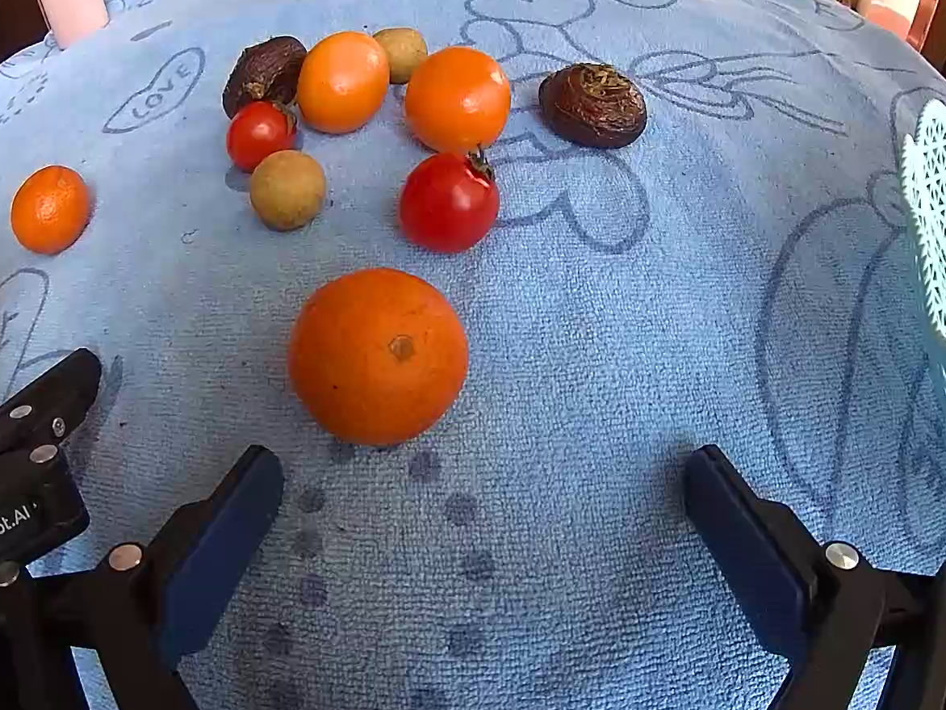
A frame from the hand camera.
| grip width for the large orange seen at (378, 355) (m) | 0.04 |
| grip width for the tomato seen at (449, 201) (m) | 0.03 |
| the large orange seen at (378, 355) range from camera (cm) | 9 |
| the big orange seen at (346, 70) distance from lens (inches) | 6 |
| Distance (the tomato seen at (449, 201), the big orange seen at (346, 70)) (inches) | 3 |
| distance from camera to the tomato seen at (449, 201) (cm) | 13 |
